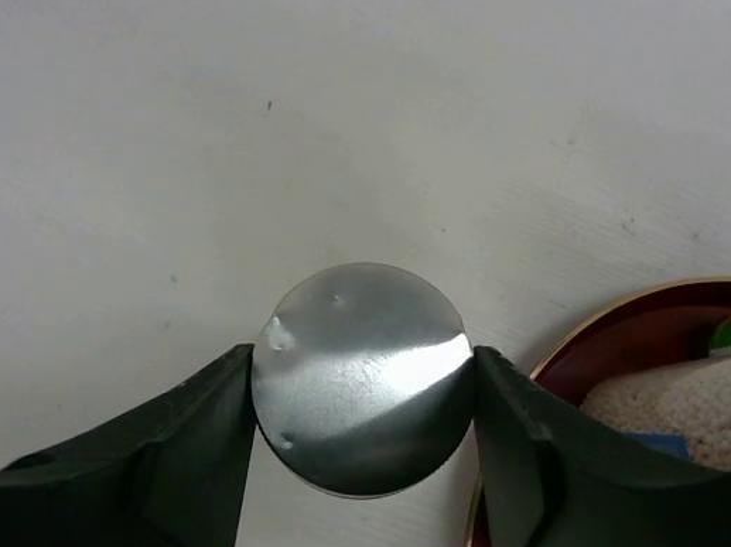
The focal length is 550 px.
Depth reading at pixel 239,238 in centimetres? Round it. Spell it out. -> Thirty centimetres.
Tell me how far into the scene the red plate at 607,341 sits, measured from the camera. [centimetres] Round it. Spell it out. -> Twenty-nine centimetres.
How far away does the silver-lidded shaker at 364,378 sit from the point where this was shot in centimetres? Round it. Spell it out. -> Thirteen centimetres.
Distance of pixel 470,438 from the lens in centimetres? Round it. Spell it out. -> Twenty-eight centimetres.
Give me the range from the camera to pixel 184,486. [centimetres] Round it. Spell it out. -> Ten centimetres.
Find the depth of pixel 537,236. [centimetres] Round it. Spell it out. -> Thirty-one centimetres.
